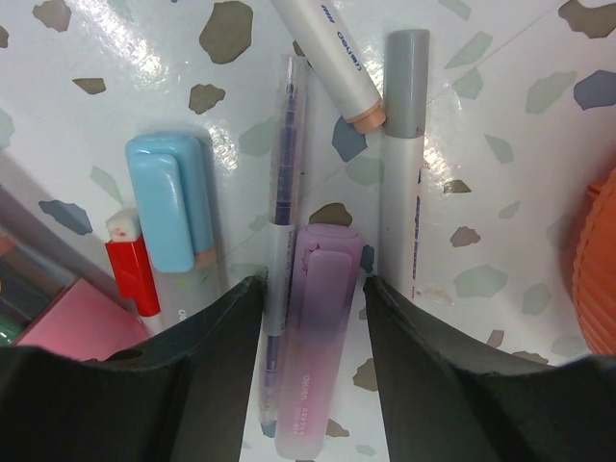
The actual distance between the point at (296, 166) and the point at (48, 296) is close to 9 cm.
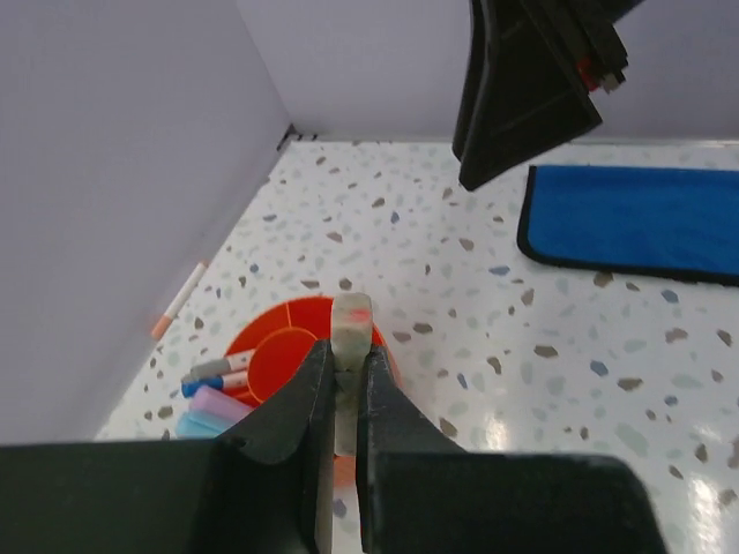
The actual distance between the point at (109, 402) and the point at (156, 28) is close to 45 cm.
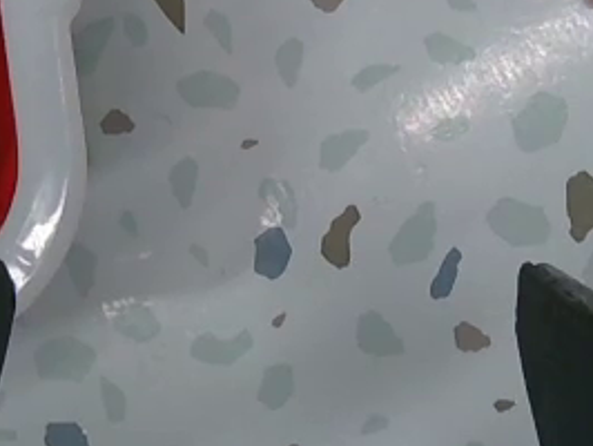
The actual distance between the point at (139, 39) and the point at (226, 197) is close to 6 cm.
